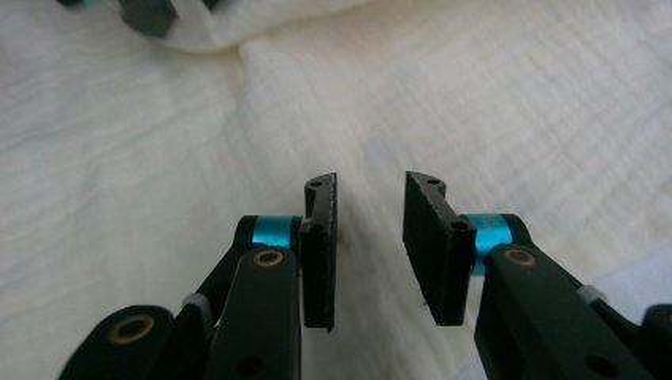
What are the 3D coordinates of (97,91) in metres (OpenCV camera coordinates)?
(-0.104, -0.043, 0.150)

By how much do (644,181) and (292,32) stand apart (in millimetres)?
150

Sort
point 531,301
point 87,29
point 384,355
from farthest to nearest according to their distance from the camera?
point 87,29 > point 384,355 > point 531,301

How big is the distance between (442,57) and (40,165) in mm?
171

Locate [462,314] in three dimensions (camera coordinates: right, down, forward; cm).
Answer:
(2.8, 2.7, 7.5)

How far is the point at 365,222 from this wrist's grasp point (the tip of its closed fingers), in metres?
0.009

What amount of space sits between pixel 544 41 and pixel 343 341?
0.15m

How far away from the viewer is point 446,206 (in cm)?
7.9

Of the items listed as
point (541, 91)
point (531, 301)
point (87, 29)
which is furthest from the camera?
point (87, 29)

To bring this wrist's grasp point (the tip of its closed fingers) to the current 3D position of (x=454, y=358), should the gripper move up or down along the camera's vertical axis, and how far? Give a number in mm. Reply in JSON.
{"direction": "down", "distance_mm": 44}

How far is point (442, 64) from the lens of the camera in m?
0.14

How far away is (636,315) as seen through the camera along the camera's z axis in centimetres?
10.5

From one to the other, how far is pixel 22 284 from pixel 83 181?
4.0 centimetres

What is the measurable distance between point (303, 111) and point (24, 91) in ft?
0.42

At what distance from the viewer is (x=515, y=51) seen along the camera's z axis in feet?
0.48

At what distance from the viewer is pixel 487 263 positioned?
69 mm

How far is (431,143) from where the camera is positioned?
0.13 meters

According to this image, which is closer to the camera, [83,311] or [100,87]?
[83,311]

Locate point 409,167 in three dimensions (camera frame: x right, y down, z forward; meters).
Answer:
(0.027, -0.008, 0.127)

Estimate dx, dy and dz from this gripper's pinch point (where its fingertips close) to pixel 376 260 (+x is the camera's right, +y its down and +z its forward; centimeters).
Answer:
(0.5, 1.7, 0.3)

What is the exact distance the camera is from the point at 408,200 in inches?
3.73

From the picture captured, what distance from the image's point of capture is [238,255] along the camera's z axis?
74 mm

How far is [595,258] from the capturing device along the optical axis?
11.1cm

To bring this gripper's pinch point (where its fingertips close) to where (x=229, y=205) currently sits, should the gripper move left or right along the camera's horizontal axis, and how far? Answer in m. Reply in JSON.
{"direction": "left", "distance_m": 0.048}

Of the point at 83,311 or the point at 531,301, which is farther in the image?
the point at 83,311

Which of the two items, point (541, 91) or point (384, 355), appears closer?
point (384, 355)

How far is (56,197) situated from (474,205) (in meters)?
0.16
